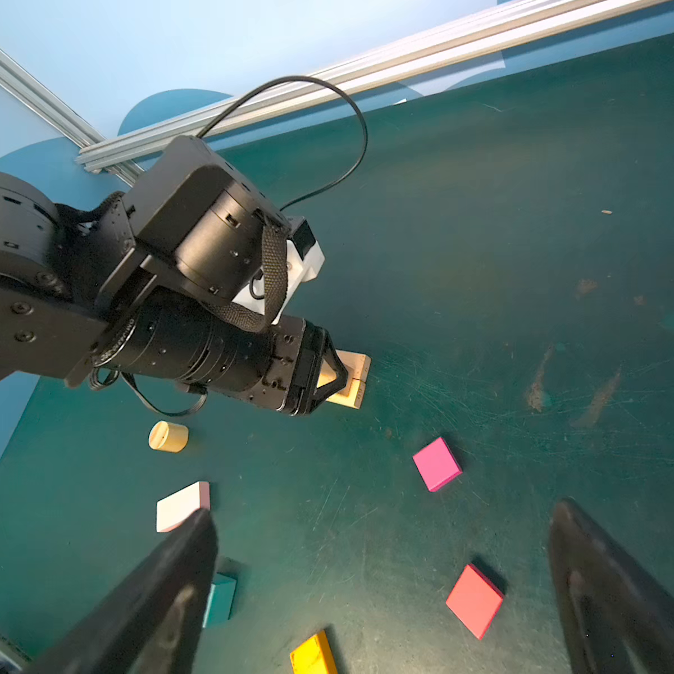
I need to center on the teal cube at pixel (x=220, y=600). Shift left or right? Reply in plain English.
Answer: From the hand's current position, the teal cube at pixel (x=220, y=600) is to the left.
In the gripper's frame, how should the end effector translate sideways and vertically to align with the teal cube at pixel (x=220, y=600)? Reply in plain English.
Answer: The sideways and vertical offset from the gripper's axis to the teal cube at pixel (x=220, y=600) is 0.137 metres left and 0.289 metres down.
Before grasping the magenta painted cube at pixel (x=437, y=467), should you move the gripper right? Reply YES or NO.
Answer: YES
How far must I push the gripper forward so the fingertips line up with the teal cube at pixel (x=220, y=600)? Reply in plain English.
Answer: The forward distance from the fingertips along the gripper's pointing direction to the teal cube at pixel (x=220, y=600) is 0.138 metres.
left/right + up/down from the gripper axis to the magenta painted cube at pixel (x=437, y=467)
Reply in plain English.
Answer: The alignment correction needed for the magenta painted cube at pixel (x=437, y=467) in the tool frame is 0.057 metres right and 0.164 metres down.
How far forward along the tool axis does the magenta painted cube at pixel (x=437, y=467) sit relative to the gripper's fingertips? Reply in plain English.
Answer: Only counting the approach direction, the magenta painted cube at pixel (x=437, y=467) is forward of the fingertip plane by 0.167 metres.
